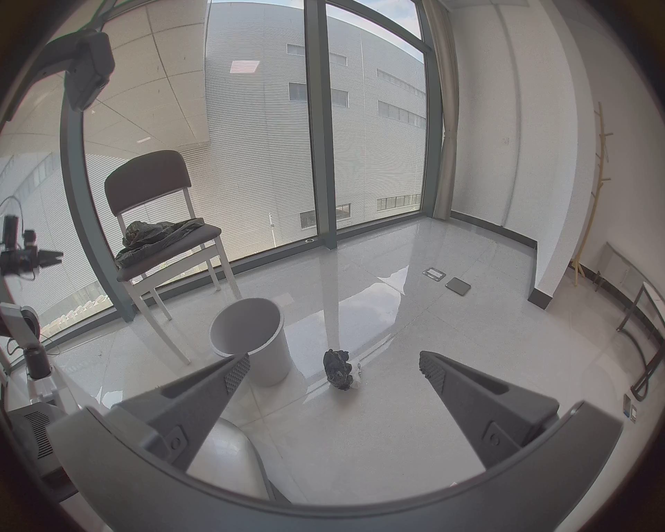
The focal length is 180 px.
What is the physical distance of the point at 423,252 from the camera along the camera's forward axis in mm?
1264

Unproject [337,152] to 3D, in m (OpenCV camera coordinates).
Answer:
(0.040, -0.847, 1.200)

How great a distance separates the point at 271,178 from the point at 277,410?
3.936ft

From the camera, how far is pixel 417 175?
182.0cm

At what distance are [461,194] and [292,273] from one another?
2185mm

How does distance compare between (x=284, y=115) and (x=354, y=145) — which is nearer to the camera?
(x=284, y=115)

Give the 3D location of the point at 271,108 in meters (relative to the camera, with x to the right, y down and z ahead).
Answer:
(-0.372, -0.968, 0.848)

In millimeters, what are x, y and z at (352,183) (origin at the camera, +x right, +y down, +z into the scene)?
(164, -679, 1393)

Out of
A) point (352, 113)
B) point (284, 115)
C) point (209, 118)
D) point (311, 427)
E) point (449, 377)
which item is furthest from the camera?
point (352, 113)

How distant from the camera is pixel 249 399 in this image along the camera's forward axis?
0.47 meters

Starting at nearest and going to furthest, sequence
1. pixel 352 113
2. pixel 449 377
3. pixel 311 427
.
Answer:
pixel 449 377
pixel 311 427
pixel 352 113

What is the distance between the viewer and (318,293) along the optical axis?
923 mm

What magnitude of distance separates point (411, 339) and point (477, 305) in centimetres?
46.2

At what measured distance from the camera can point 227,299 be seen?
0.89 m

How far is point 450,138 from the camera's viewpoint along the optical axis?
57.71 inches

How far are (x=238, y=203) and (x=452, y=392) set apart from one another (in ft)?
4.01

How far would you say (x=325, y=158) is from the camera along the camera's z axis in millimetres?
1026

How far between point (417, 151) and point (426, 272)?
151.2 cm

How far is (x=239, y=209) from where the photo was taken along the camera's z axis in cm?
102.3

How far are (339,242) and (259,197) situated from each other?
69.3 cm

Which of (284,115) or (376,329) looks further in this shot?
(284,115)

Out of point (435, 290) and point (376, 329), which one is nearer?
point (376, 329)

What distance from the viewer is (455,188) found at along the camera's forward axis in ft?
6.05
